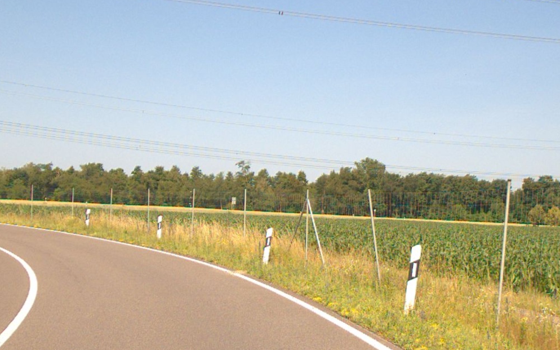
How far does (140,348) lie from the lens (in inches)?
400

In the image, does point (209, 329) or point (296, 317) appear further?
point (296, 317)

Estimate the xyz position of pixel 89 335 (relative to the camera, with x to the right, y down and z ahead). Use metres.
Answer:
(-2.35, 1.89, 11.22)

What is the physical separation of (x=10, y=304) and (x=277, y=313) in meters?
4.71

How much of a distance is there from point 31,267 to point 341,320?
1254 cm

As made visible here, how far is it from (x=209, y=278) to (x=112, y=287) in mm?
2621

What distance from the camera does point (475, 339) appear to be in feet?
33.7

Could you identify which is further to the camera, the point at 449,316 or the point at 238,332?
the point at 449,316

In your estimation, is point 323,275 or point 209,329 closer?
point 209,329

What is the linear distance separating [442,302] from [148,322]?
429 centimetres

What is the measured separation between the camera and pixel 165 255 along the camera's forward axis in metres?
27.3

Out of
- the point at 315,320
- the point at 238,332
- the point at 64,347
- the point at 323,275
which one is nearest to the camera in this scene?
the point at 64,347

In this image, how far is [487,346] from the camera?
31.2 feet

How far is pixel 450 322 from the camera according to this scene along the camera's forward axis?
38.3 ft

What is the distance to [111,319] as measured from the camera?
41.9ft

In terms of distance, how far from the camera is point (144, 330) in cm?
1157

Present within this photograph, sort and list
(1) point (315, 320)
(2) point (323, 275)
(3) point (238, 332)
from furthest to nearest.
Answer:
(2) point (323, 275) → (1) point (315, 320) → (3) point (238, 332)

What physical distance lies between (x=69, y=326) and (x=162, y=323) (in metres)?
1.24

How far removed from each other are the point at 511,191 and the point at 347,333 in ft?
9.55

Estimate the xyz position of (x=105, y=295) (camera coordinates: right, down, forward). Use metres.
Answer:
(-3.13, 2.05, 16.23)

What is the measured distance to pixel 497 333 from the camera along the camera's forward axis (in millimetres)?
10696

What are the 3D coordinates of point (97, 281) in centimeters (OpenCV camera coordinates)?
(-380, 212, 1895)

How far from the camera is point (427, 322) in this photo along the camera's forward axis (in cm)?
1168
